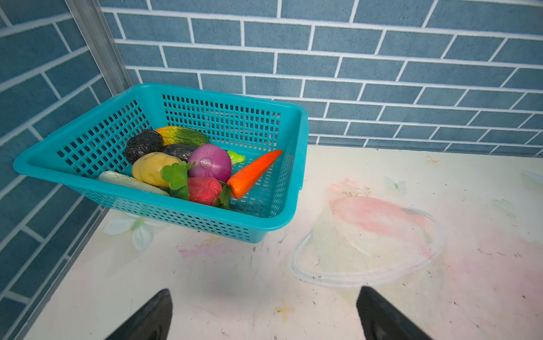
<question>Exercise: find the lateral displacement from the fingertips to the basket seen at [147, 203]. Use millimetres.</question>
<answer>123 mm left</answer>
<question>Please estimate how far the basket lies ahead of the gripper tips along its pointing axis. Use millimetres.</question>
<answer>115 mm</answer>
